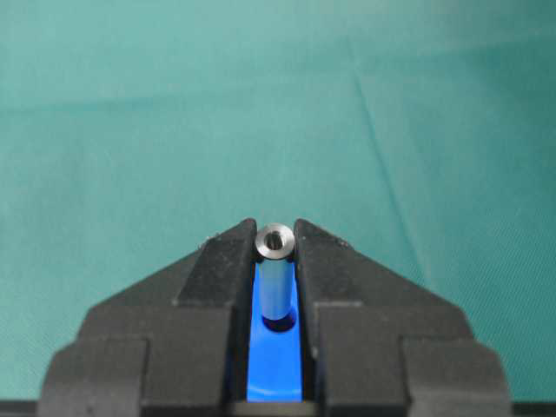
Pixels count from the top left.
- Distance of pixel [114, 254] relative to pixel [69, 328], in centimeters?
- 4.1 centimeters
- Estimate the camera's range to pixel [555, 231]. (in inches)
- 11.2 inches
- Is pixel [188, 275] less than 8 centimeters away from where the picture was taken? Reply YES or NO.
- NO
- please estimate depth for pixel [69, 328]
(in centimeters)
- 26.0 centimeters
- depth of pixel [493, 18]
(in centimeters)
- 36.7 centimeters
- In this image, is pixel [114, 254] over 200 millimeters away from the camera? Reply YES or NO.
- YES
